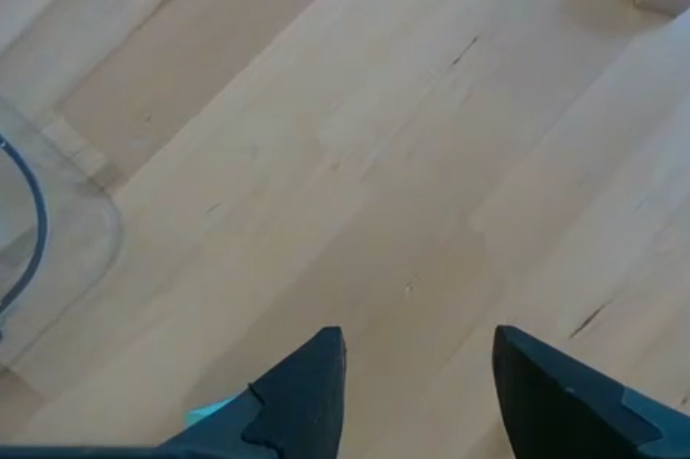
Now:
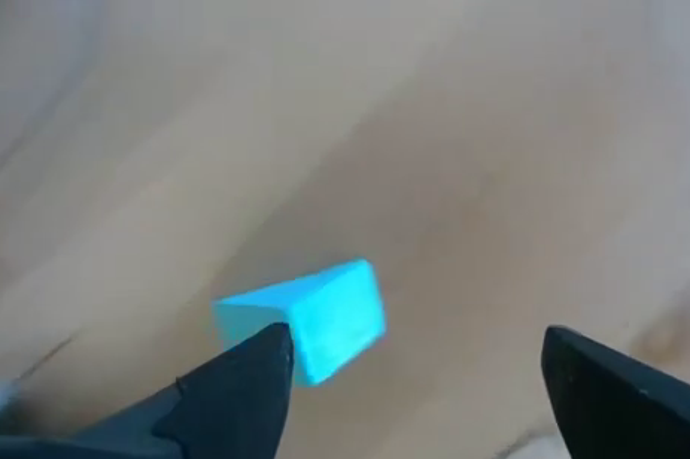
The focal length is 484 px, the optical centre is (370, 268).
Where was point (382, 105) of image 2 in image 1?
[300, 278]
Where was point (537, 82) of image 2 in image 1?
[400, 260]
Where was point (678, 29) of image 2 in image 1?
[487, 224]
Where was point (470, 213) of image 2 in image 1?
[363, 344]
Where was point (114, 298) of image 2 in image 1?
[117, 412]
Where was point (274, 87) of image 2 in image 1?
[231, 270]
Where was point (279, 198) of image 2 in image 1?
[233, 340]
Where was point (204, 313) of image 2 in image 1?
[180, 421]
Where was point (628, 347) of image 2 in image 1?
[487, 434]
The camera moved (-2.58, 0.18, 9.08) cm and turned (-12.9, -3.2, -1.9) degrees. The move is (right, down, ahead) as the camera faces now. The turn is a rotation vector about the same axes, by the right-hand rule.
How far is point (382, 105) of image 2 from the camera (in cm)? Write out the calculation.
In image 1: (300, 278)
Lens distortion: small
Without the rotation = (300, 278) rotated by (12.9, 3.2, 1.9) degrees = (328, 166)
Shift in y = 166 - 105 = 61 px
Pixels from centre = 166 - 268 = -102 px
Depth = (focal length × move down - pixels from centre × move ahead) / shift = (484 × 0.18 - (-102) × 9.08) / 61 = (87.12 - (-926.16)) / 61 = 1013.28 / 61 = 16.6 cm
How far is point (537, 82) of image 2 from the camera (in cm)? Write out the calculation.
In image 1: (400, 260)
Lens distortion: small
Without the rotation = (400, 260) rotated by (12.9, 3.2, 1.9) degrees = (431, 150)
Shift in x = 431 - 537 = -106 px
Pixels from centre = 431 - 370 = 61 px
Depth = (focal length × move right - pixels from centre × move ahead) / shift = (484 × (-2.58) - 61 × 9.08) / (-106) = (-1248.72 - 553.88) / (-106) = -1802.6 / (-106) = 17.0 cm
